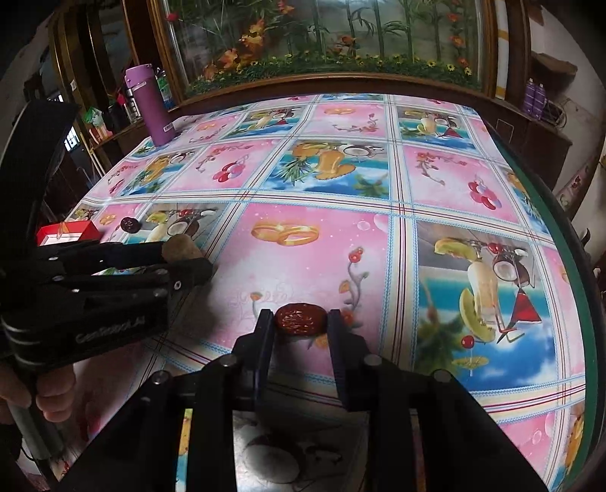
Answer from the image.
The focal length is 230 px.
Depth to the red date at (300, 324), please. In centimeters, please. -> 11.8 cm
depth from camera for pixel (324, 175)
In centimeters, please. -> 22.5 cm
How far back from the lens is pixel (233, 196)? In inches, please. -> 8.7 in
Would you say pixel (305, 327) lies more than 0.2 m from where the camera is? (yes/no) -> no
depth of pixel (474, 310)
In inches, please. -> 4.5 in
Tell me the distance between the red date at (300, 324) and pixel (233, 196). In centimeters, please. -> 15.6 cm
